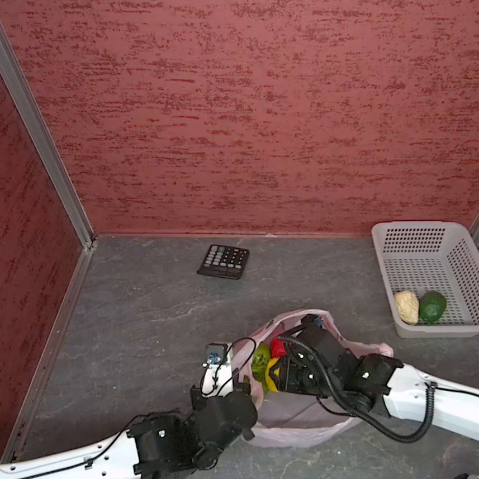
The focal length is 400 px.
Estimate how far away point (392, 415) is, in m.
0.578
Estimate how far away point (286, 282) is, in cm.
113.4
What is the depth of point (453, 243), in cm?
114.0
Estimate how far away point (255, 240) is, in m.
1.242
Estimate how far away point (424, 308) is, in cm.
101.7
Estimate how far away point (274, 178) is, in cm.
110.3
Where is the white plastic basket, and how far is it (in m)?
(442, 257), 1.181 m
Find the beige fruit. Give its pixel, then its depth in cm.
(407, 304), 101.2 cm
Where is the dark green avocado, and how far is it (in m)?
(432, 306), 1.001 m
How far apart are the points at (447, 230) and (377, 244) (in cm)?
22.4
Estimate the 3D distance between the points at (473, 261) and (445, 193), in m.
0.217
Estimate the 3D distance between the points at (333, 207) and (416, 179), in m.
0.236
